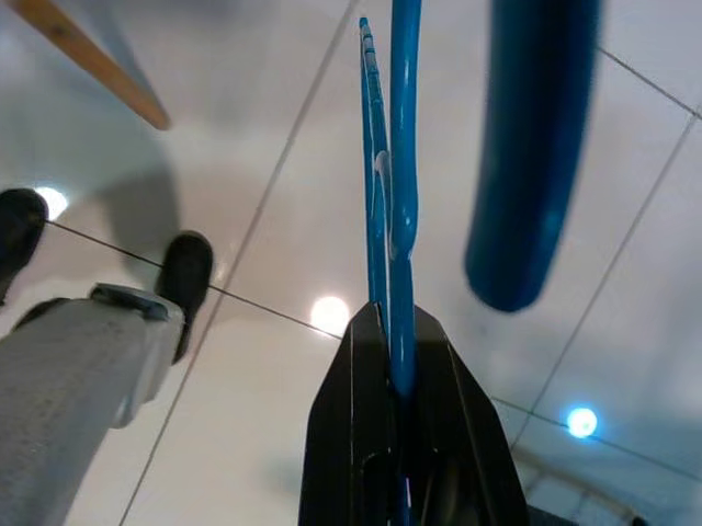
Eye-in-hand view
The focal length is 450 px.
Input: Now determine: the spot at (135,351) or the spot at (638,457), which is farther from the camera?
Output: The spot at (638,457).
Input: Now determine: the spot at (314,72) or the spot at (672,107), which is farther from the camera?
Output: The spot at (672,107).
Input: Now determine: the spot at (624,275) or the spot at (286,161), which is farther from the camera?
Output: The spot at (624,275).
